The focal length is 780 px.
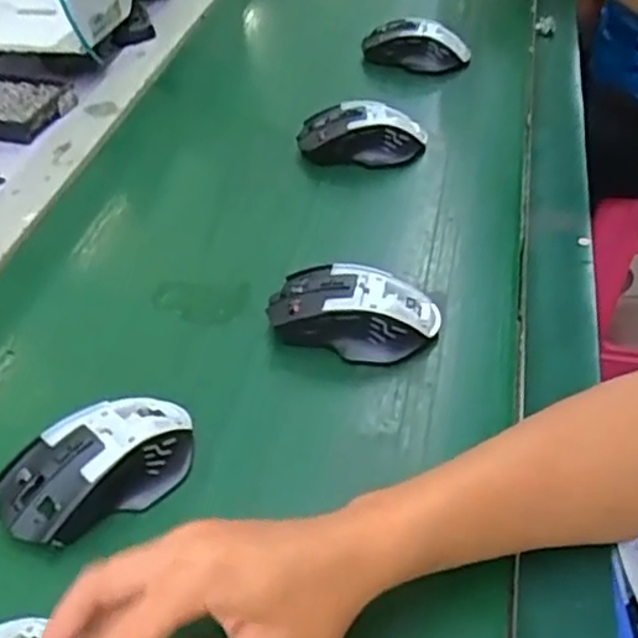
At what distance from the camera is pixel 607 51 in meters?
1.03

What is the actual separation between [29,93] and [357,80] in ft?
1.13

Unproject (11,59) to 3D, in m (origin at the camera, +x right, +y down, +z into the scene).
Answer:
(-0.323, -0.273, 0.841)

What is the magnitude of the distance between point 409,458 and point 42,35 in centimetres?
62.1

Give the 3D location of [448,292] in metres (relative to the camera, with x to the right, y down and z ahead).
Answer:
(0.095, -0.019, 0.571)

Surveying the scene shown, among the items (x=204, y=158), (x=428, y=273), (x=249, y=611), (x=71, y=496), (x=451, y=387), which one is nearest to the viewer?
(x=249, y=611)

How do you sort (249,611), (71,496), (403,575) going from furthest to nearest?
(71,496) → (403,575) → (249,611)

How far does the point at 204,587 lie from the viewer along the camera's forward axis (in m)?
0.33

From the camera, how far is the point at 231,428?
531 millimetres

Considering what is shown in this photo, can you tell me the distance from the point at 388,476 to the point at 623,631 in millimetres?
422

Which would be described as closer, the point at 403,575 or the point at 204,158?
the point at 403,575

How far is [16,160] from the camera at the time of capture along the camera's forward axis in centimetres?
73.7

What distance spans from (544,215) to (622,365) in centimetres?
71.3

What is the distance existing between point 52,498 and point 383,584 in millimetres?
193

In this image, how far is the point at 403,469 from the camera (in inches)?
19.75

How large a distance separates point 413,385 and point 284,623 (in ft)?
0.71

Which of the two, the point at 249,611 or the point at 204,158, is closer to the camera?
the point at 249,611

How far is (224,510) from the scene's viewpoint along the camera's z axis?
0.52 m

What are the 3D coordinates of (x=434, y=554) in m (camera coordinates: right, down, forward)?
(0.054, 0.111, 0.366)

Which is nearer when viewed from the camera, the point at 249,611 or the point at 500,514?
the point at 249,611

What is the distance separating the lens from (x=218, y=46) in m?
1.37

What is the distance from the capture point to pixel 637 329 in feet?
5.16

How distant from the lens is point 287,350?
0.54 m
